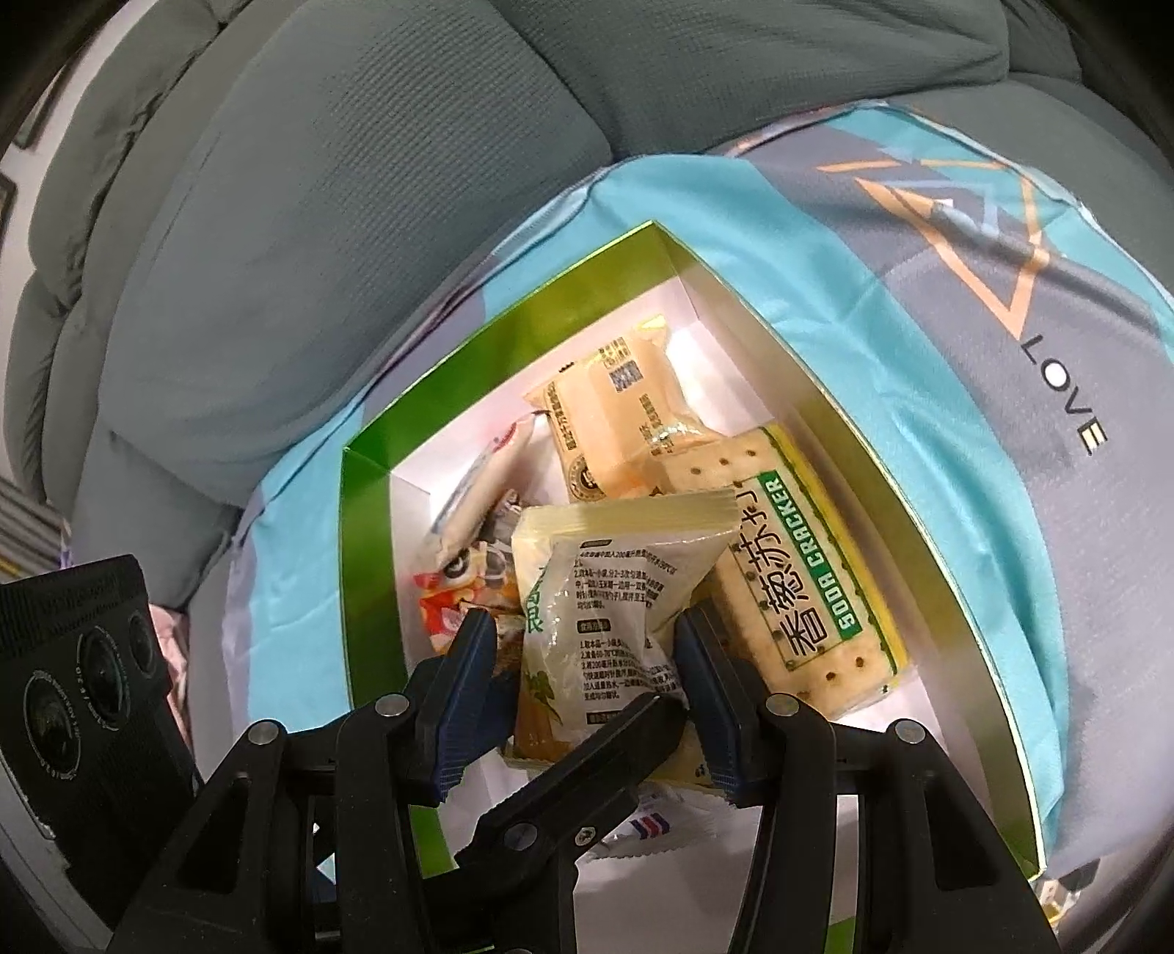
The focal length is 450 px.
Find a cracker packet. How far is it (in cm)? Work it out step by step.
Position in the image: (617, 409)
Edge pixels: (558, 451), (681, 391)
Apparent span = sqrt((681 - 558)^2 + (451 - 391)^2) = 137 px
Actual span: about 5.9 cm
Distance = focal length * actual span / apparent span = 450 * 5.9 / 137 = 19.4 cm
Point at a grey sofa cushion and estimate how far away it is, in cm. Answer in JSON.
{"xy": [385, 137], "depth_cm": 24.5}
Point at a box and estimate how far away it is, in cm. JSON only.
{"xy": [711, 343], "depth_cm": 21.1}
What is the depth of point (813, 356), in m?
0.197
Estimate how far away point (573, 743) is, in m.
0.106
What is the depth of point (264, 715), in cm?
32.4
